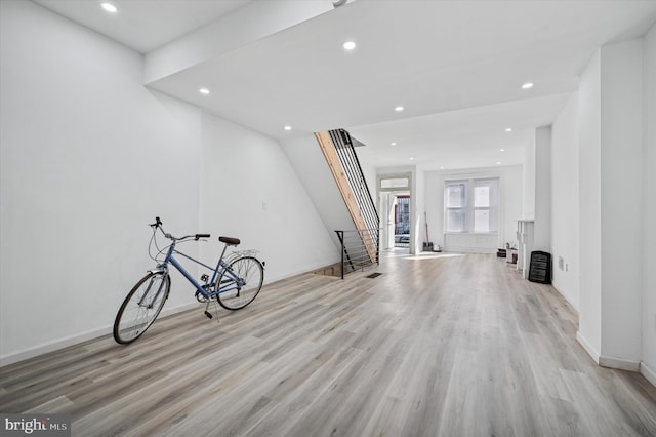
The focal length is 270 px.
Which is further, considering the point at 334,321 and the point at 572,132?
the point at 572,132

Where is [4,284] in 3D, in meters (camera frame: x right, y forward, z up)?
(-2.54, 2.15, -0.52)

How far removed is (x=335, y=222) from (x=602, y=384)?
16.3ft

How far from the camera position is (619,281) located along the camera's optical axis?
2135 millimetres

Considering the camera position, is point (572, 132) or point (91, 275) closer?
point (91, 275)

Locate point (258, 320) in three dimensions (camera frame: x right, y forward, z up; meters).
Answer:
(-0.80, 3.15, -1.18)

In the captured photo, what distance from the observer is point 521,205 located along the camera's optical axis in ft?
28.2

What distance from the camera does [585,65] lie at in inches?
99.4

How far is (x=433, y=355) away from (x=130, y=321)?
295cm

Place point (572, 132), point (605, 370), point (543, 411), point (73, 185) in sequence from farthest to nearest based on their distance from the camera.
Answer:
point (572, 132)
point (73, 185)
point (605, 370)
point (543, 411)

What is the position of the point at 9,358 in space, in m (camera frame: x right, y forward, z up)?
(-2.53, 2.17, -1.11)

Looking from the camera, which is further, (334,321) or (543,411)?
(334,321)

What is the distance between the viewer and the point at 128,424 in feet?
5.06

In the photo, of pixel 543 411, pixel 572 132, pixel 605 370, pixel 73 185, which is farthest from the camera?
pixel 572 132

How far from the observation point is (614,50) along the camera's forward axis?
217cm

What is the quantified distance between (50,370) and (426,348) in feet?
10.0

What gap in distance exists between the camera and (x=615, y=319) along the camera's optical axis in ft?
7.03

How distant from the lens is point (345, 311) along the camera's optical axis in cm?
345

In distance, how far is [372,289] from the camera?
4500mm

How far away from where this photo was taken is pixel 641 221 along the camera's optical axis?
2090 millimetres

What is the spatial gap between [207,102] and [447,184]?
8.41m

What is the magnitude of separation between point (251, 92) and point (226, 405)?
305 centimetres

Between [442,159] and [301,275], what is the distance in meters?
5.33
